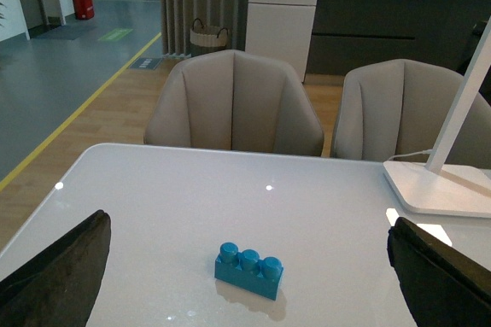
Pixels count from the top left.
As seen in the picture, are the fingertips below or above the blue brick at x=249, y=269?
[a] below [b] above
b
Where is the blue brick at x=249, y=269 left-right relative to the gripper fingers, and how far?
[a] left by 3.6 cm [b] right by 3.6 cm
b
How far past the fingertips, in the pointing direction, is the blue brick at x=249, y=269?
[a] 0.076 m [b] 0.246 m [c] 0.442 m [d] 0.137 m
b
